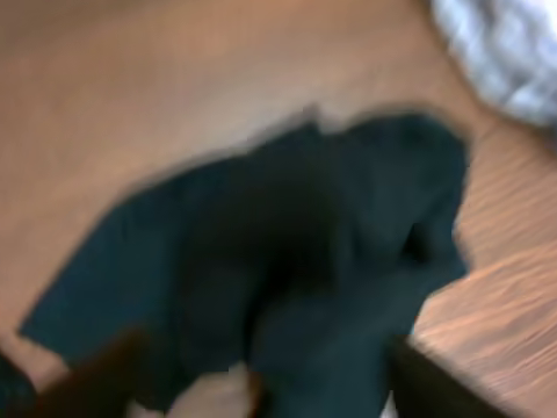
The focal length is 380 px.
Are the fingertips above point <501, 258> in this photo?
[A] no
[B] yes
[A]
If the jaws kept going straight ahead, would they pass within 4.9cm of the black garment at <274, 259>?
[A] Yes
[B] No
[B]
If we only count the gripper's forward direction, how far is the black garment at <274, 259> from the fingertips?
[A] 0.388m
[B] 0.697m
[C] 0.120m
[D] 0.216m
[D]
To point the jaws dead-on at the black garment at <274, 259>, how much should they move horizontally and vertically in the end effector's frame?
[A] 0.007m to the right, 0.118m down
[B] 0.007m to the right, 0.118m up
[A]
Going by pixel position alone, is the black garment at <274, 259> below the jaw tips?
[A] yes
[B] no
[B]
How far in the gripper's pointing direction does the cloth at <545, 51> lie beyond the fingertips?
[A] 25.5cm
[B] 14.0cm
[A]
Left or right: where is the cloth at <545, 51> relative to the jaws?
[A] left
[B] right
[B]
